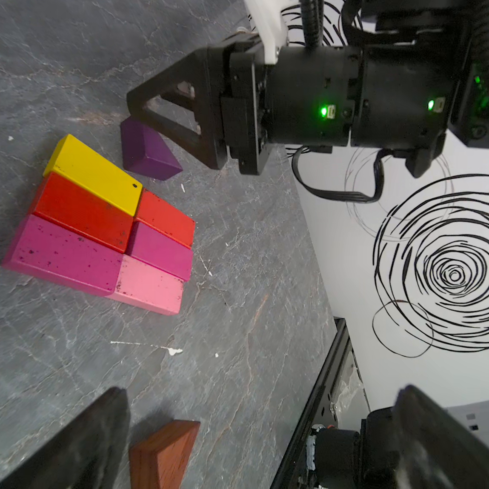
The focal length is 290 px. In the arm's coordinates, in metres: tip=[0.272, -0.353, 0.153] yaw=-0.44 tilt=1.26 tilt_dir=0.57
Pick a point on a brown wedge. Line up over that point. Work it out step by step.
Brown wedge: at (163, 455)
Spot straight below the gripper: (42, 396)
Error right in the picture ≈ 0.069 m
Error up in the picture ≈ -0.033 m
Picture right, in the arm's axes = (cos(yaw), sin(yaw)) = (cos(-0.44), sin(-0.44)) = (0.905, -0.426)
Picture up, in the arm's axes = (-sin(yaw), cos(yaw)) = (0.426, 0.905)
Move = error right * picture right + error up * picture up = 0.069 * (0.905, -0.426) + (-0.033) * (0.426, 0.905) = (0.048, -0.059) m
Target = tip + move = (0.272, -0.353) + (0.048, -0.059) = (0.320, -0.412) m
Length of the move = sqrt(0.048^2 + (-0.059)^2) = 0.076 m
Lined up already (within 0.02 m)? 0.076 >= 0.02, so no
